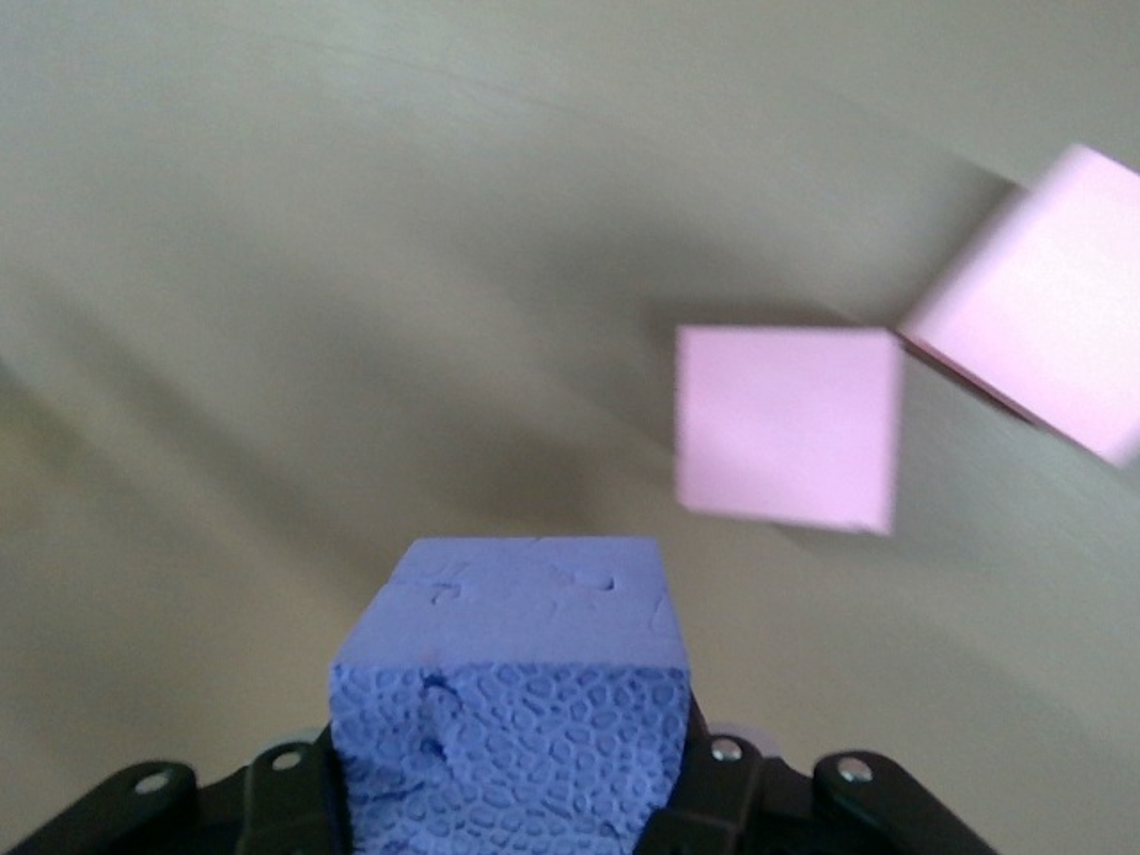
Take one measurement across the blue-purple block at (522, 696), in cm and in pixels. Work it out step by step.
Physical size: about 6.0 cm
Edges: (330, 696), (688, 696)
Size in the image = 688 - 330 = 358 px
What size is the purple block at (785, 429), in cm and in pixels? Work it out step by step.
Physical size: about 6.5 cm
Edges: (678, 427), (897, 432)
Size in the image = sqrt((897 - 678)^2 + (432 - 427)^2) = 219 px
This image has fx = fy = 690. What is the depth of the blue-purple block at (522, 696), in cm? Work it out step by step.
Distance = focal length * physical size / size in the image = 690 * 6.0 / 358 = 11.6 cm
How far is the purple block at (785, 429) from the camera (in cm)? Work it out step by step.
Distance = focal length * physical size / size in the image = 690 * 6.5 / 219 = 20.5 cm
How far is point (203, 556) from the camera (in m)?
0.382
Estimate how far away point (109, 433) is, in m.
0.394
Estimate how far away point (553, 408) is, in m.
0.300
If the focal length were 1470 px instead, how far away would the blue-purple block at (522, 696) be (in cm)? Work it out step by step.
Distance = focal length * physical size / size in the image = 1470 * 6.0 / 358 = 24.6 cm
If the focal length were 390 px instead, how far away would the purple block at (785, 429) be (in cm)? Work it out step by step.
Distance = focal length * physical size / size in the image = 390 * 6.5 / 219 = 11.6 cm
